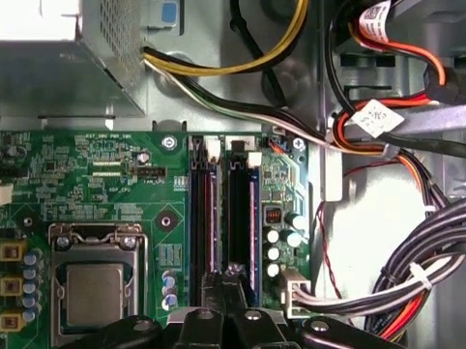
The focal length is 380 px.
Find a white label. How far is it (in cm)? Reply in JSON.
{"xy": [376, 119], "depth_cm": 14.6}
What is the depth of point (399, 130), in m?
0.147
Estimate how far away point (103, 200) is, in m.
0.211
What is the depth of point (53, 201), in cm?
21.0
